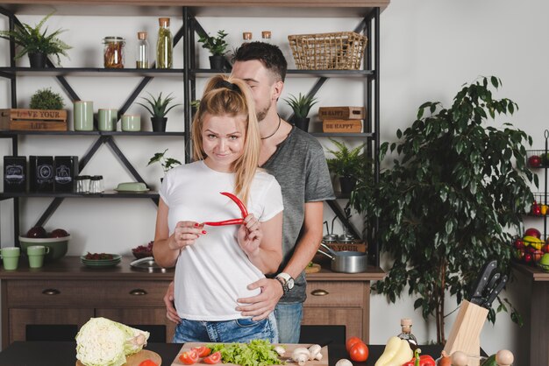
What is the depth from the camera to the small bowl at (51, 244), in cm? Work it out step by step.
Edge pixels: (19, 245), (69, 245)
Actual span parallel to the image plane ≈ 28.3 cm
Span in pixels = 69 - 19 = 50 px
Focal length ≈ 670 px
Distance from the camera = focal length × actual span / span in pixels = 670 × 28.3 / 50 = 379.2 cm
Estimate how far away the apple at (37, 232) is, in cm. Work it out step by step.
Edge pixels: (26, 233), (47, 234)
Actual span parallel to the image plane ≈ 12.2 cm
Span in pixels = √((47 - 26)² + (234 - 233)²) = 21 px
Distance from the camera = focal length × actual span / span in pixels = 670 × 12.2 / 21 = 389.2 cm
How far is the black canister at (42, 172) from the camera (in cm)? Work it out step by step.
Edge pixels: (41, 156), (41, 192)
Actual span parallel to the image plane ≈ 21.3 cm
Span in pixels = 192 - 156 = 36 px
Distance from the camera = focal length × actual span / span in pixels = 670 × 21.3 / 36 = 396.4 cm
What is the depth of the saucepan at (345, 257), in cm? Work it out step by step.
Edge pixels: (318, 251), (367, 263)
Actual span parallel to the image plane ≈ 27.4 cm
Span in pixels = √((367 - 318)² + (263 - 251)²) = 50 px
Distance from the camera = focal length × actual span / span in pixels = 670 × 27.4 / 50 = 367.2 cm
